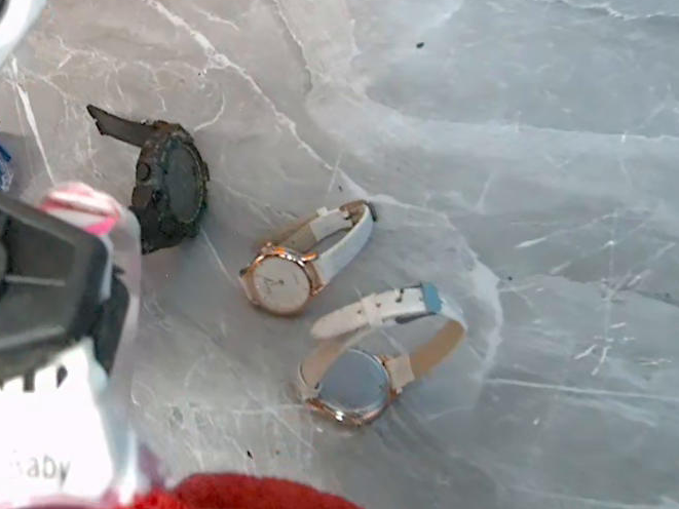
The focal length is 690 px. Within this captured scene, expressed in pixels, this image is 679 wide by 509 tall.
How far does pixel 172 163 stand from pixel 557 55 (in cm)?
20.2

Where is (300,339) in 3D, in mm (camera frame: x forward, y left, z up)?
(324, 20, -35)

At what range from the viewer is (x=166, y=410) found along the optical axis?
0.307 meters

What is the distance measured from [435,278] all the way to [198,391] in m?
0.113

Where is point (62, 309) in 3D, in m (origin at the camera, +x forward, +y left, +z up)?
(0.082, 0.034, -0.007)

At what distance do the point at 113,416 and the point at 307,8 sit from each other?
41.1cm

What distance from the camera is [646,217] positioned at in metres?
0.342

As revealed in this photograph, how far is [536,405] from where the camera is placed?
300mm

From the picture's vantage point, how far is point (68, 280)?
8.4 cm

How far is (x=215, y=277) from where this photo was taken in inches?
13.64

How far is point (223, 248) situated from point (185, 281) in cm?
2.5

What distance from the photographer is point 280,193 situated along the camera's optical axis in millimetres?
373

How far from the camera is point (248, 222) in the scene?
365mm

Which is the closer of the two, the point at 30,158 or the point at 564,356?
the point at 564,356

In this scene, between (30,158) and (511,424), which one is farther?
(30,158)

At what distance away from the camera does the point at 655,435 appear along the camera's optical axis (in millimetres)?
291

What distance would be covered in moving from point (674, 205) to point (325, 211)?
0.135 m

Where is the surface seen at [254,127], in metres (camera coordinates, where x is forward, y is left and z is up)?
(0.404, 0.050, 0.069)

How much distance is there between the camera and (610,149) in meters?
0.365

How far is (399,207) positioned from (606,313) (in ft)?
0.298
